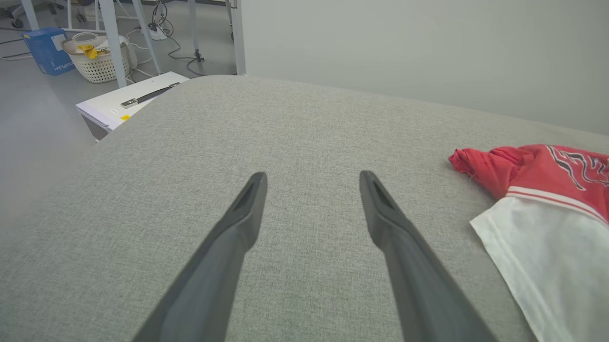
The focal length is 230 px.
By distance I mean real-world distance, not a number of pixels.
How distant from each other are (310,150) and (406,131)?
0.143 metres

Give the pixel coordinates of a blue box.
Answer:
(47,49)

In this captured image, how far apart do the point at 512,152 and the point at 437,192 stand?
0.375 feet

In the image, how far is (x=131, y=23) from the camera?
1690mm

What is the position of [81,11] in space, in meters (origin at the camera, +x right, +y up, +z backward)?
(-1.603, 1.097, -1.562)

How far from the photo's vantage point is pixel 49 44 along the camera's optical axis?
957mm

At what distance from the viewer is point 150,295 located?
0.156 m

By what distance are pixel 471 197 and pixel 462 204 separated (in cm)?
1.8

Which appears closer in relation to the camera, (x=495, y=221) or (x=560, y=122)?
(x=495, y=221)

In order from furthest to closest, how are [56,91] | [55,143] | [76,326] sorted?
[56,91] > [55,143] > [76,326]

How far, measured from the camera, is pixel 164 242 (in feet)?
0.593

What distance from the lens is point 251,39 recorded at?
0.612 m

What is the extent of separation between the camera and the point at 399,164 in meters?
0.264

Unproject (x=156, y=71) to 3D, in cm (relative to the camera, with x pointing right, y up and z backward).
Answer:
(-73.5, 46.1, -113.3)

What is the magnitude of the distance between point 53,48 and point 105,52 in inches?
11.74

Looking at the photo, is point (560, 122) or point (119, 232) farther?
point (560, 122)

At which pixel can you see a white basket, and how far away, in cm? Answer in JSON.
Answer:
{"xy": [98, 60], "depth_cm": 93.2}

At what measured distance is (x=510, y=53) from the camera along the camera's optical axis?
50.8cm

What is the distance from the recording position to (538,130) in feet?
1.233
